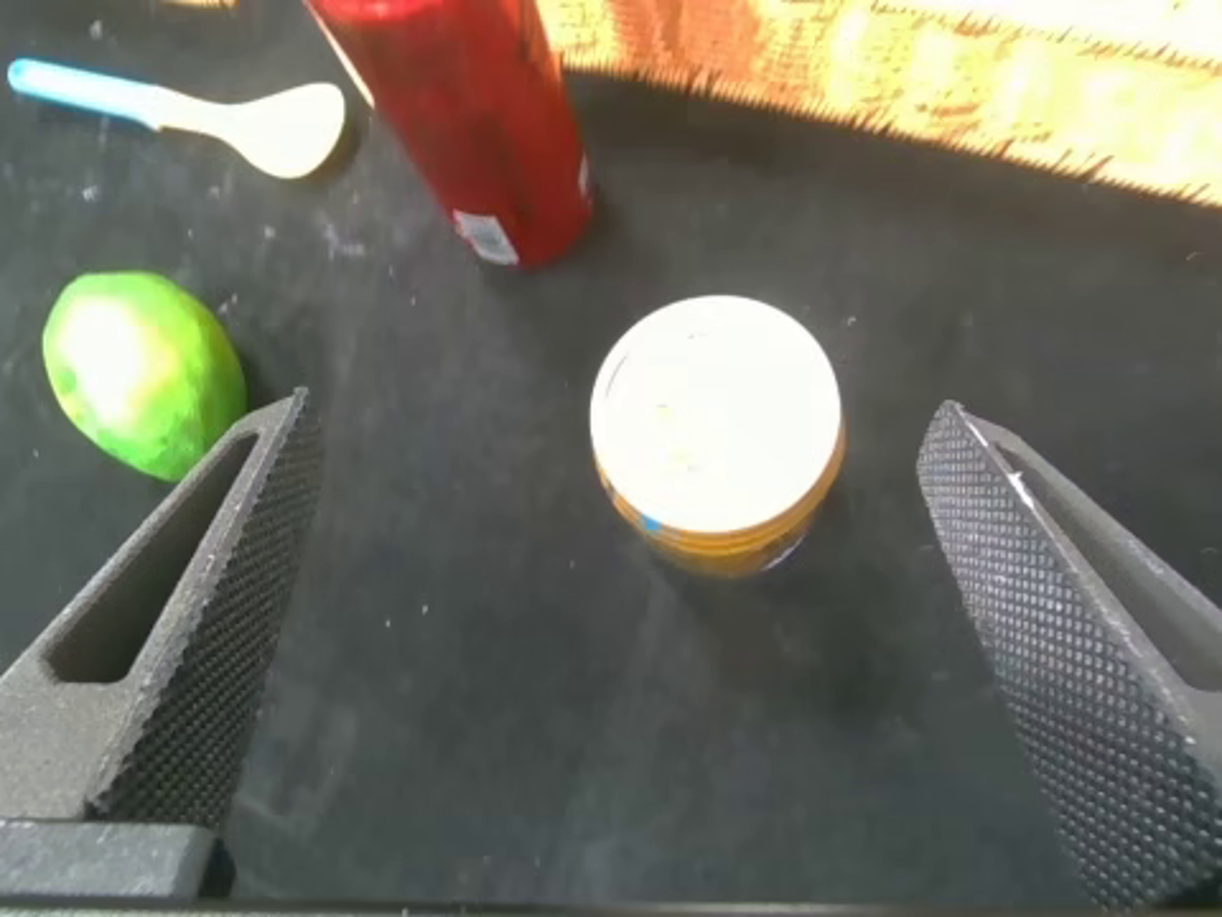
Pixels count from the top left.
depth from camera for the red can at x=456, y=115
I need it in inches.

about 9.0 in

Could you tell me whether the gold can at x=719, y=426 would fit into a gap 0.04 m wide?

no

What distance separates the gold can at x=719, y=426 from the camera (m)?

about 0.199 m

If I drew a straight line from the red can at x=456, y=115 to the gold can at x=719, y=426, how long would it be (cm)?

about 11.5 cm

